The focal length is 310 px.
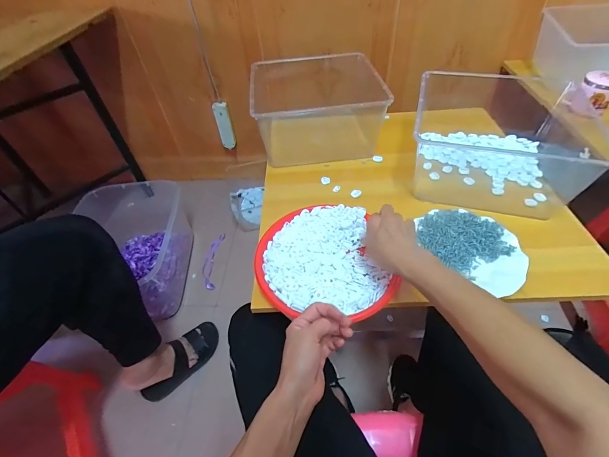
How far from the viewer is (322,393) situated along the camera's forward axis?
35.5 centimetres

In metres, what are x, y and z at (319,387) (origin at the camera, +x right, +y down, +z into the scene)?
(0.018, 0.182, 0.354)

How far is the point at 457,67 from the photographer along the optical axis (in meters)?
1.010

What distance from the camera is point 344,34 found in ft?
3.205

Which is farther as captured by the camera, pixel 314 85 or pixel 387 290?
pixel 314 85

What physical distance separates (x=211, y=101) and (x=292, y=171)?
0.625m

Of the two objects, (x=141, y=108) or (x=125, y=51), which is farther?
(x=141, y=108)

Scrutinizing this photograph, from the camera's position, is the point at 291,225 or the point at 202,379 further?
the point at 202,379

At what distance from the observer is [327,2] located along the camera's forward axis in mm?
911

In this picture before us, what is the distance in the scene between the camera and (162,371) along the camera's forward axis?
81.8 cm

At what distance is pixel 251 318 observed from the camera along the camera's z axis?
563mm

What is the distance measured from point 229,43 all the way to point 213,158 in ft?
1.694

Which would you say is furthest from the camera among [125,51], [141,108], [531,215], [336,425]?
[141,108]

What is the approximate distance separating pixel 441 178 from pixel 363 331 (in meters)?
0.505

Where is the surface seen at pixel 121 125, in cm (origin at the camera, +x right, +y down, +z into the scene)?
(-66.8, -37.7, 112.7)

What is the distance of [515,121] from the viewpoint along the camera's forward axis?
1059mm

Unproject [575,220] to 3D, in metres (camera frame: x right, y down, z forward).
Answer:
(0.493, -0.014, 0.559)

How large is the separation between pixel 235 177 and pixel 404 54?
30.30 inches

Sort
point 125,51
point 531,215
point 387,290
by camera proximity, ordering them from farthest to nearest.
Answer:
point 125,51, point 531,215, point 387,290

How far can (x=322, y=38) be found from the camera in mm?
988

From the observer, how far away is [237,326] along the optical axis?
55.9cm

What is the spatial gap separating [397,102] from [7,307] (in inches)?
44.86

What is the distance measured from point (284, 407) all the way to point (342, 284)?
0.203 m
